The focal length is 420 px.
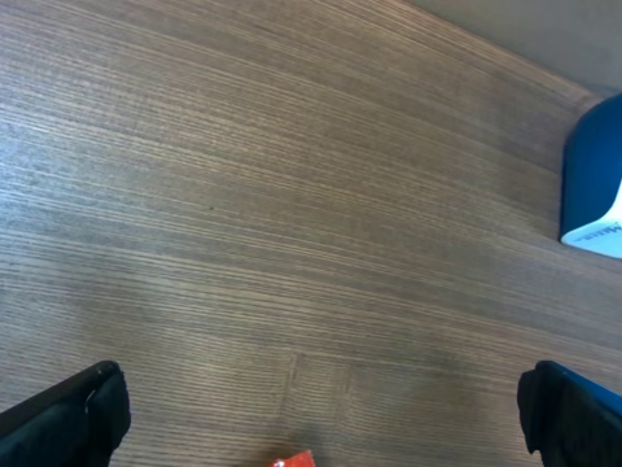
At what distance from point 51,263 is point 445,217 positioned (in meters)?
0.26

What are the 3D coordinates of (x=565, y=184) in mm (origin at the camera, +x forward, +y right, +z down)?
(341, 214, -41)

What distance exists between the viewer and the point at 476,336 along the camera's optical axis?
300mm

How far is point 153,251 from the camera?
0.819ft

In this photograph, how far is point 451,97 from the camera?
0.33m

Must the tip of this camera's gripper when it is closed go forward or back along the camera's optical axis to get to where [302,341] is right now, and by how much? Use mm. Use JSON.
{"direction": "forward", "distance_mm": 170}

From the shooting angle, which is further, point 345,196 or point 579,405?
point 345,196

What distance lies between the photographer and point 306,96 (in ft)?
0.97

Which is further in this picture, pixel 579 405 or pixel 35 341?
pixel 35 341

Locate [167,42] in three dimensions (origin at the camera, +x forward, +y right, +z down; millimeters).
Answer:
(273, -92, -123)

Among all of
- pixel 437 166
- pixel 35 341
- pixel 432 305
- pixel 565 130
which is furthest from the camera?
pixel 565 130

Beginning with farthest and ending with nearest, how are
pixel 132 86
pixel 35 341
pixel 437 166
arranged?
pixel 437 166
pixel 132 86
pixel 35 341

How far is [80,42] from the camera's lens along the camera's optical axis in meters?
0.26

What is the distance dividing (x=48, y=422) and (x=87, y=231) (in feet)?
0.63

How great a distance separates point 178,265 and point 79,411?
0.576ft

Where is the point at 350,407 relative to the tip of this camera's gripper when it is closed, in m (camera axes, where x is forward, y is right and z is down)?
(0.171, 0.022, 0.077)

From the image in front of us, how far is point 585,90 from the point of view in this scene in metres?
0.37

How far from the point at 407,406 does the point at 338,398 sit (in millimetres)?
49

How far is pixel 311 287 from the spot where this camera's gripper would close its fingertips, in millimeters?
178

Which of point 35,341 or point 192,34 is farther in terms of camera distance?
point 192,34

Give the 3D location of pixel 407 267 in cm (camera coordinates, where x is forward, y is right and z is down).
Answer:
(29.4, 6.8, 2.4)

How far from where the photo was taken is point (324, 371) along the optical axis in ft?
0.87

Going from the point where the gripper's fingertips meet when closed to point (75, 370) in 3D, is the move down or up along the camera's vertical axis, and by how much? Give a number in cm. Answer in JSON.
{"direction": "down", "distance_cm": 3.9}

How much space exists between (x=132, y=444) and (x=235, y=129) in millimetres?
194

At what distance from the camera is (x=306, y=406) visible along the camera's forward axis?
0.848 ft

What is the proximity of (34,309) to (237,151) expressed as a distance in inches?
5.68

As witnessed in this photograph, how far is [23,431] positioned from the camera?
0.222 feet
